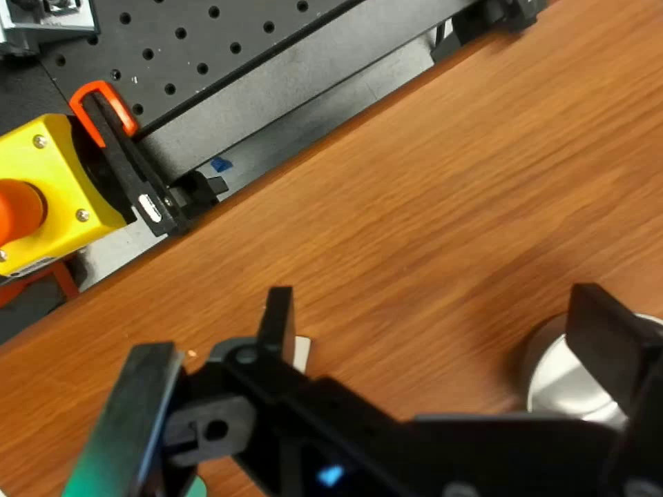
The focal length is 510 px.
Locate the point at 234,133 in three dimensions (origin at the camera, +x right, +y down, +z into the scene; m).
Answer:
(-0.066, -0.079, 0.348)

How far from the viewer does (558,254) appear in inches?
14.35

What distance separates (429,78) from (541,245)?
0.143 m

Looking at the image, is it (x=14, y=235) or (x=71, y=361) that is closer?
(x=14, y=235)

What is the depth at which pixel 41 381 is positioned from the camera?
376 millimetres

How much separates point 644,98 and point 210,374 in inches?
13.93

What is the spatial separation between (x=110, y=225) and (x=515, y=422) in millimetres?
287

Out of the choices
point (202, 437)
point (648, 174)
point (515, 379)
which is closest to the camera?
point (202, 437)

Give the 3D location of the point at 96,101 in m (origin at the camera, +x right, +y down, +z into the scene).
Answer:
(-0.146, -0.092, 0.320)

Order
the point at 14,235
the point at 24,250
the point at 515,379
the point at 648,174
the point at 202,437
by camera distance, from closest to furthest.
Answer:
the point at 202,437 → the point at 14,235 → the point at 24,250 → the point at 648,174 → the point at 515,379

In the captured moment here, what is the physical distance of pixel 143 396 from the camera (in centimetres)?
10.0

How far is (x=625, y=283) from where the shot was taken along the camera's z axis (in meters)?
0.370

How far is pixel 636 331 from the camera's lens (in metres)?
0.120

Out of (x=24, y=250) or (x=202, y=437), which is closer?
(x=202, y=437)

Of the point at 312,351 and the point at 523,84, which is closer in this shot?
the point at 523,84

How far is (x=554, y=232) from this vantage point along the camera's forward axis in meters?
0.361

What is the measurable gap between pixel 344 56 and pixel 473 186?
0.124 m

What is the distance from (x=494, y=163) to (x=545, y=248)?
74 millimetres

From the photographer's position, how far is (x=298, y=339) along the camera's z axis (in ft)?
1.213

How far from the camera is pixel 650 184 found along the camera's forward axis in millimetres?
354

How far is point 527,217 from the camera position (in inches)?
14.08

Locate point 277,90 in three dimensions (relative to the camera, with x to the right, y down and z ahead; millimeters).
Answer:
(-36, -107, 342)
